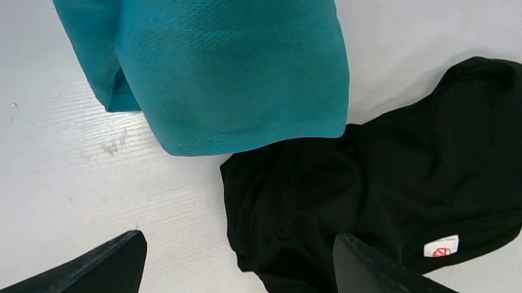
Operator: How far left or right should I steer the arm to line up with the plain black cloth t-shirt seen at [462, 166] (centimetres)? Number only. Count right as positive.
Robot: 19
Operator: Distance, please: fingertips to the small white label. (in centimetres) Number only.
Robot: 27
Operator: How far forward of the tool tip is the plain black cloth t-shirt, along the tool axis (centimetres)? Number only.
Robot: 15
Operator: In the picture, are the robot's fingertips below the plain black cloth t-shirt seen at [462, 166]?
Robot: yes
